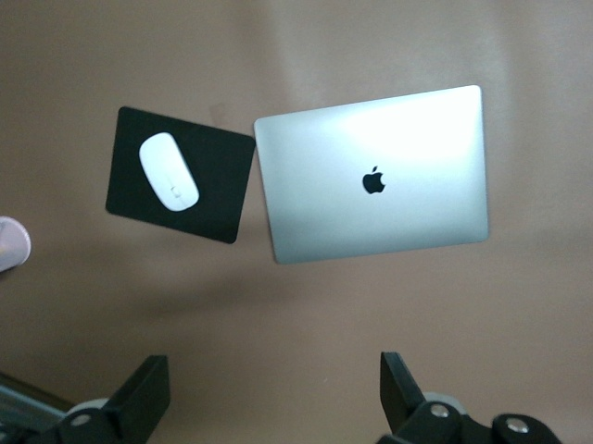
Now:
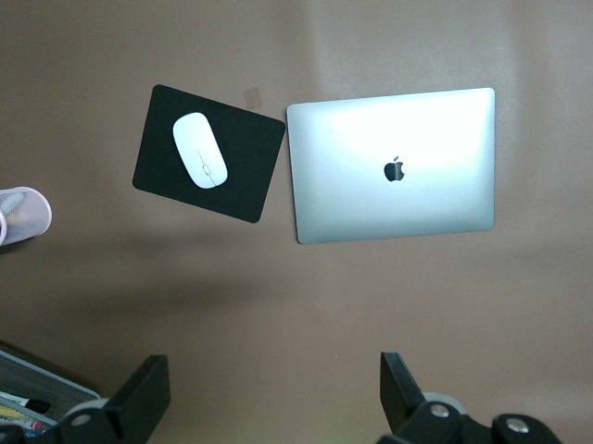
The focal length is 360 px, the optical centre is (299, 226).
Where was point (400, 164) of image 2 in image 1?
[380, 174]
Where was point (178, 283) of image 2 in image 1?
[158, 308]
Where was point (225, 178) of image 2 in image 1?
[196, 200]
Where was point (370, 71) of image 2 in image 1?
[341, 77]
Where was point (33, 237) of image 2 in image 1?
[14, 267]
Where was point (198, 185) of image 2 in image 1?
[169, 208]
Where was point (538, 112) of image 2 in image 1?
[533, 108]
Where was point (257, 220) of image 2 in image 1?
[233, 241]
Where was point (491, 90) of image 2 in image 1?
[477, 87]
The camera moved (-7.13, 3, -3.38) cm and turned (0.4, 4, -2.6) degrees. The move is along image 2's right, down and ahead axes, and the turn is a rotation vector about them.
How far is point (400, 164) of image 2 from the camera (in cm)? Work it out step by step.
Match in image 1: (380, 174)
Lens distortion: small
Corrected for the turn = (380, 174) rotated by (-0.4, -4, 2.6) degrees = (356, 180)
Shift in x = 356 - 400 = -44 px
Pixels from centre = 356 - 299 = 57 px
Depth = (focal length × move right - pixels from centre × move ahead) / shift = (360 × (-7.13) - 57 × (-3.38)) / (-44) = (-2566.8 - (-192.66)) / (-44) = -2374.14 / (-44) = 54.0 cm
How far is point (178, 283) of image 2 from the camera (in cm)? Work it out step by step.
Match in image 1: (158, 308)
Lens distortion: small
Corrected for the turn = (158, 308) rotated by (-0.4, -4, 2.6) degrees = (124, 306)
Shift in x = 124 - 178 = -54 px
Pixels from centre = 124 - 299 = -175 px
Depth = (focal length × move right - pixels from centre × move ahead) / shift = (360 × (-7.13) - (-175) × (-3.38)) / (-54) = (-2566.8 - 591.5) / (-54) = -3158.3 / (-54) = 58.5 cm
